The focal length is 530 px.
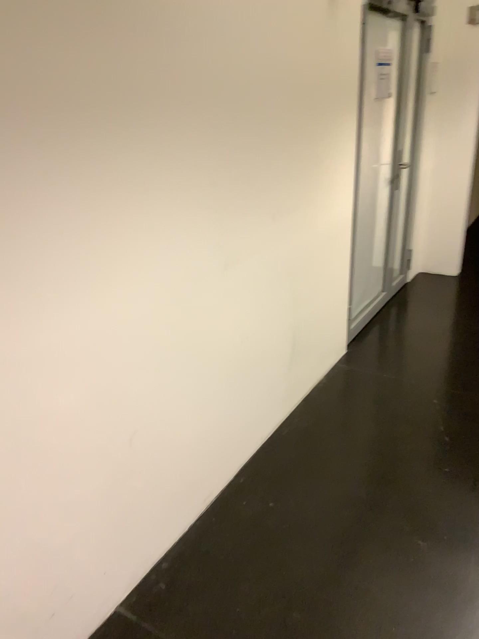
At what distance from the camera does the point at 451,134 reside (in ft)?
14.1

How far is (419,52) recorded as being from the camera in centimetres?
414

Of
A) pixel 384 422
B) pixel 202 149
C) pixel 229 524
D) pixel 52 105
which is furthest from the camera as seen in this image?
pixel 384 422

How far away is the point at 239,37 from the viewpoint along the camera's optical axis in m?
1.86

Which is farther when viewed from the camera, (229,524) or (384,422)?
(384,422)

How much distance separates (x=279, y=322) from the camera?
256cm

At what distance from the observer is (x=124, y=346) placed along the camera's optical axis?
1.60m

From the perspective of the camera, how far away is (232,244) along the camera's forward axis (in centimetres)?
206

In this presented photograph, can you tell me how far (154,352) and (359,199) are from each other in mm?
2194

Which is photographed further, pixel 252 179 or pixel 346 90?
pixel 346 90

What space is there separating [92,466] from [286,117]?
1598 millimetres

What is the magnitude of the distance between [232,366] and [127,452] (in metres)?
0.66

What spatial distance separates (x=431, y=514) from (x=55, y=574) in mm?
1411

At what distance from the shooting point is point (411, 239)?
468 centimetres

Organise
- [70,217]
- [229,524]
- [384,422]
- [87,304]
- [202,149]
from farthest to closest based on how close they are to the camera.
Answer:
[384,422], [229,524], [202,149], [87,304], [70,217]

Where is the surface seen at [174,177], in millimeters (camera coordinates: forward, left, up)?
(1676, 201, 426)

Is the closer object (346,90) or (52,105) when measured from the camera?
(52,105)

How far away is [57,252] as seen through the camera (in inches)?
51.9

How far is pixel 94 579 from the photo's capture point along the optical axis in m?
1.65

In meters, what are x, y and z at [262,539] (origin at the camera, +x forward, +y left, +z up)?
(2.01, -0.09, -0.86)

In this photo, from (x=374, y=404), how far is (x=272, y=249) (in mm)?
1085

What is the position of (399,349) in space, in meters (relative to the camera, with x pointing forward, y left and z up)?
(3.44, -1.04, -0.24)

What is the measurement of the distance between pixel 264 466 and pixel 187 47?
5.65 ft
